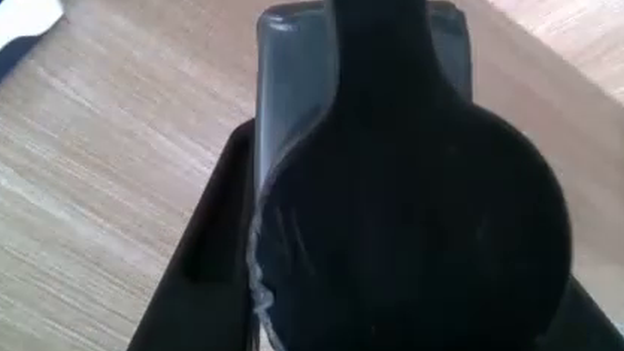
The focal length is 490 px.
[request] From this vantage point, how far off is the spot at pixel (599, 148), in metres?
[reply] The spot at pixel (599, 148) sits about 0.462 metres away.
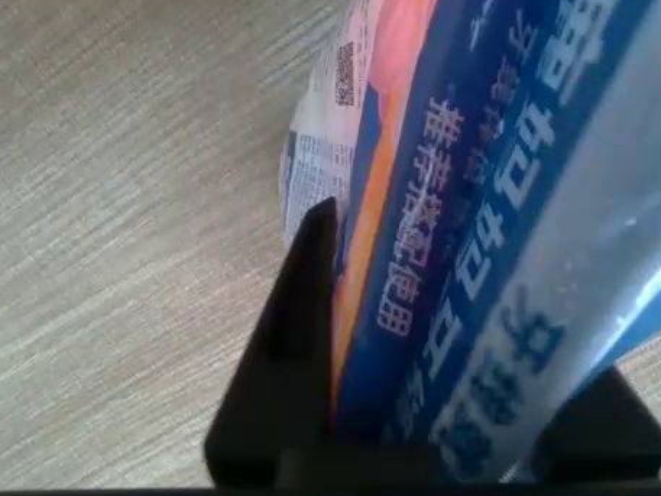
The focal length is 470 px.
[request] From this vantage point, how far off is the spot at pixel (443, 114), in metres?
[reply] The spot at pixel (443, 114) sits about 0.060 metres away.
